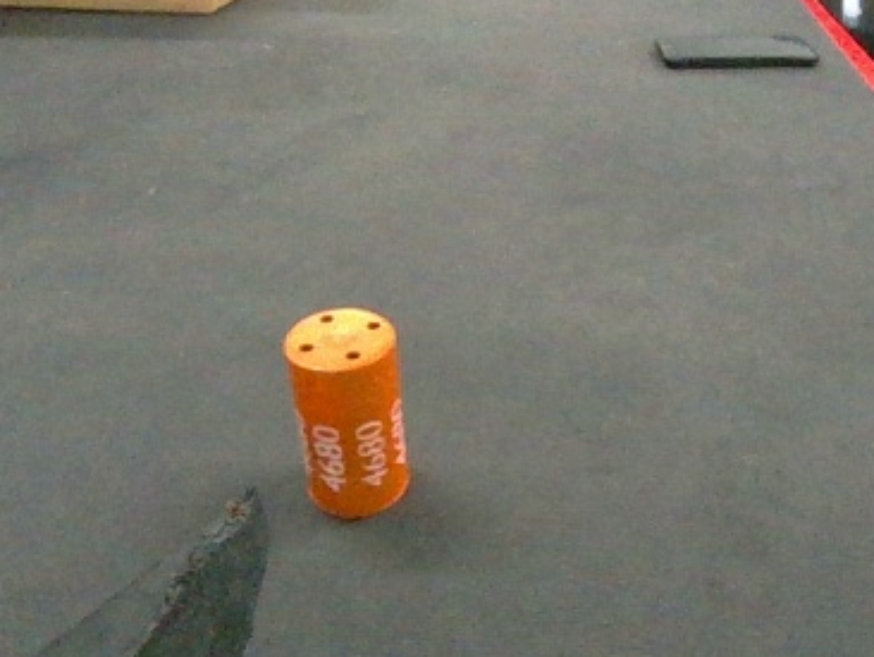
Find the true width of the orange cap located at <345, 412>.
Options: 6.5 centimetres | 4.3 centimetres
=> 4.3 centimetres
